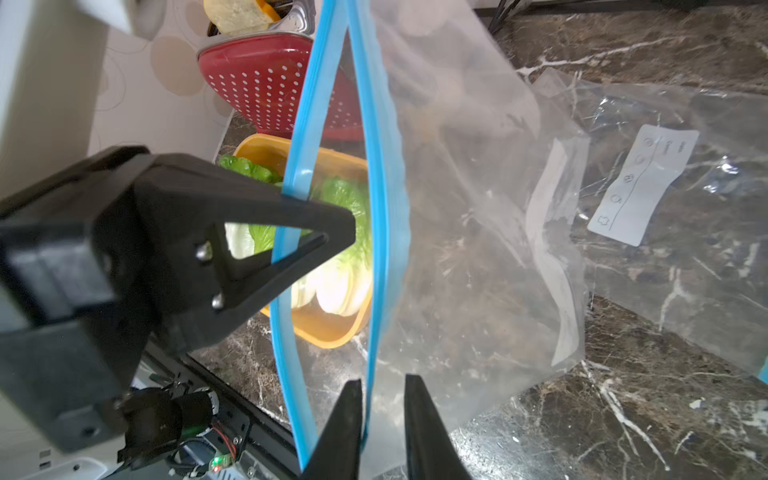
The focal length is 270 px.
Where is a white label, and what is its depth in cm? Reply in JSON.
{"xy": [662, 149], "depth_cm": 32.7}
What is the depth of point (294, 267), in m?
0.123
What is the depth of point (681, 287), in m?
0.297
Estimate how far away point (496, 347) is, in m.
0.345
